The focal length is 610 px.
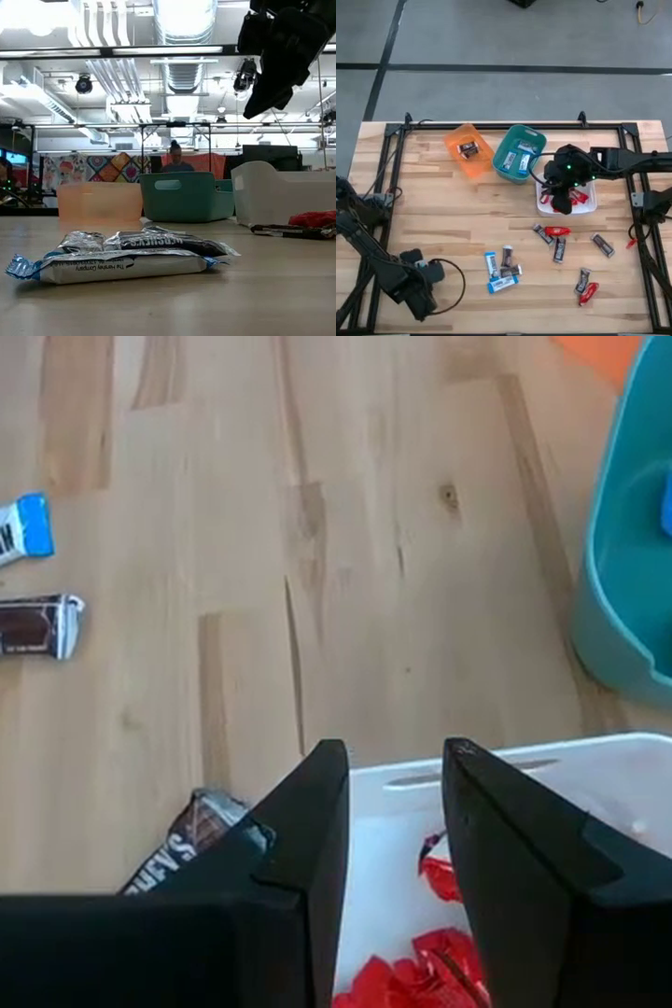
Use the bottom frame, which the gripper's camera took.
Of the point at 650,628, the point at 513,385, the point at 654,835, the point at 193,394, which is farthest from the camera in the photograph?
the point at 193,394

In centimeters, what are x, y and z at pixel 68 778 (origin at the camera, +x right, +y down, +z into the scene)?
(-11.9, 4.8, 27.3)

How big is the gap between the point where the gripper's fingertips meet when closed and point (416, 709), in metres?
0.156

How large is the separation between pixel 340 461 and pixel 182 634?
0.117 m

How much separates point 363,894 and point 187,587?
0.534 ft

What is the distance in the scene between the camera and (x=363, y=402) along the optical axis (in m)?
0.316

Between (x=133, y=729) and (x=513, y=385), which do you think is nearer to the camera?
(x=133, y=729)

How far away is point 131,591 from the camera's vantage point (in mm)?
298

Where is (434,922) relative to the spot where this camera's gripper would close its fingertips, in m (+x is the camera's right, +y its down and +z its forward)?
(0.025, 0.079, 0.124)

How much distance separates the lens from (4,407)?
34.3 centimetres

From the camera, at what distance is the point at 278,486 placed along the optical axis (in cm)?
30.6

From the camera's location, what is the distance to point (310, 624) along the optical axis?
0.924 feet

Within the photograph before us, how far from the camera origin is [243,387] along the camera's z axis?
1.076 ft

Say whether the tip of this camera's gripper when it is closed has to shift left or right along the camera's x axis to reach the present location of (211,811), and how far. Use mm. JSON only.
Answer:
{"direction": "left", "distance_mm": 64}

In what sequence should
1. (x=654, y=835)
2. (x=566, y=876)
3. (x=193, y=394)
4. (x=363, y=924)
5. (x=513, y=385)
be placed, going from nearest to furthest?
(x=566, y=876), (x=654, y=835), (x=363, y=924), (x=513, y=385), (x=193, y=394)

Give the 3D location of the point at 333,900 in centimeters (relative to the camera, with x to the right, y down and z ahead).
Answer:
(0.0, 3.0, 8.0)

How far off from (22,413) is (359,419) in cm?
19.0

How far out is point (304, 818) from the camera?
7.4 centimetres

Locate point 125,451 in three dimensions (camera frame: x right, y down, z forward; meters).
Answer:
(-0.112, -0.118, 0.324)

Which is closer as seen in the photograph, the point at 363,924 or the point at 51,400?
the point at 363,924

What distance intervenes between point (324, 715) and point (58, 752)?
0.400 feet

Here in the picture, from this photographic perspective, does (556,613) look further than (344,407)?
No

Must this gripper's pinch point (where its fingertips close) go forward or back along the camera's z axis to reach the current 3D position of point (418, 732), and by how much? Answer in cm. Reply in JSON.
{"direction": "forward", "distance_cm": 15.2}

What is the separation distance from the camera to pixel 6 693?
28.9cm

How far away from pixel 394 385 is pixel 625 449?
12.6cm

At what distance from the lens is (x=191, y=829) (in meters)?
0.251

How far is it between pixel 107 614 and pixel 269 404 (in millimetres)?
140
